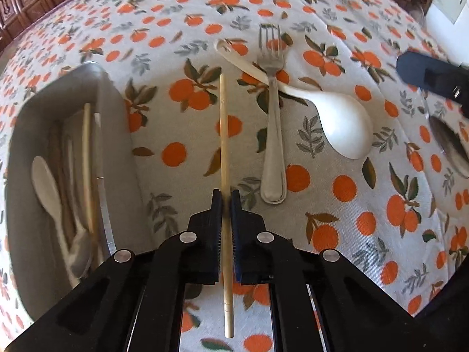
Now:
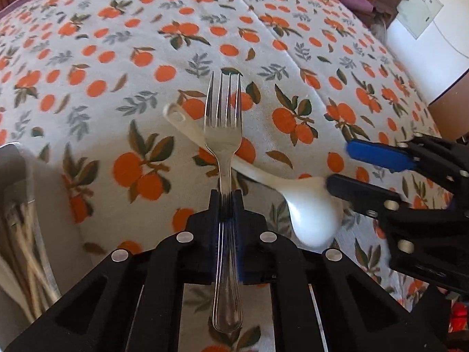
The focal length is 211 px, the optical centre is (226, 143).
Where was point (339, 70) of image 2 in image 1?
[364, 28]
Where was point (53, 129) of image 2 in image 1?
[118, 71]
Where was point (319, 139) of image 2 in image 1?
[346, 74]
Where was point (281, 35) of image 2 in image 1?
[309, 2]
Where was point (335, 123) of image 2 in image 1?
[360, 64]
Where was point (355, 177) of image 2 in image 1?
[384, 108]
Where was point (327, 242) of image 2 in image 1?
[360, 158]
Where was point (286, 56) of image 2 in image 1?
[315, 16]
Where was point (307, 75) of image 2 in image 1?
[333, 29]
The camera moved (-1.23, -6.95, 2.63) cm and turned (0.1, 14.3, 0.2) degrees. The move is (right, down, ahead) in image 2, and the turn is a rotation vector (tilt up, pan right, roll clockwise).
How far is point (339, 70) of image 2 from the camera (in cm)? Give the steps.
Same point in image 1: (364, 28)
Lens distortion: too large to triangulate
Estimated depth ≈ 24.2 cm
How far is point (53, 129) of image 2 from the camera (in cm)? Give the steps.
Same point in image 1: (118, 71)
Lens distortion: too large to triangulate
Estimated depth ≈ 14.8 cm
